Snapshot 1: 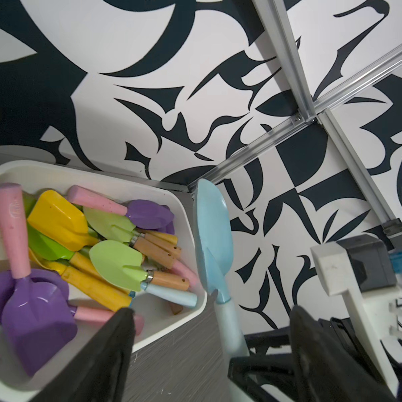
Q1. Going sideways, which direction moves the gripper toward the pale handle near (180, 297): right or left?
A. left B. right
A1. A

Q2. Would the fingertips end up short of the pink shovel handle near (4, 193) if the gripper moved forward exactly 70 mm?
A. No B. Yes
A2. B

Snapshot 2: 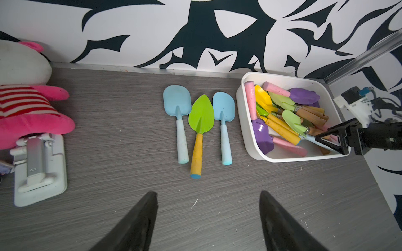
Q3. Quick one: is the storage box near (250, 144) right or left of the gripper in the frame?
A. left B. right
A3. B

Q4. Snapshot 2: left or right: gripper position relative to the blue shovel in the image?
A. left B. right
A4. B

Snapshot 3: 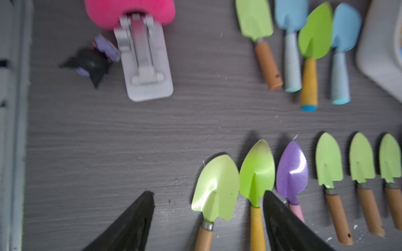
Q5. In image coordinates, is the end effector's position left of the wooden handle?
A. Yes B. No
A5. A

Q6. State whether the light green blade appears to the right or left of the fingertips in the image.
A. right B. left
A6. A

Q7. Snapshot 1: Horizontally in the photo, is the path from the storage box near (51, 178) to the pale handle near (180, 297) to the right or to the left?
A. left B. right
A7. B

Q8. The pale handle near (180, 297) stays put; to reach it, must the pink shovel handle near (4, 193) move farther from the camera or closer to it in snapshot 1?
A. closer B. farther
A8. B

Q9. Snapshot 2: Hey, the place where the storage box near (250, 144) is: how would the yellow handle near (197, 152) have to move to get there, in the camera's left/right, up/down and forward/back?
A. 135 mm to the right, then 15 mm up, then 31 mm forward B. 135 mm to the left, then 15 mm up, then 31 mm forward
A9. A

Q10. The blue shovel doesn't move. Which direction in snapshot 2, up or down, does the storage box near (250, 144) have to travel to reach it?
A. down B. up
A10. B

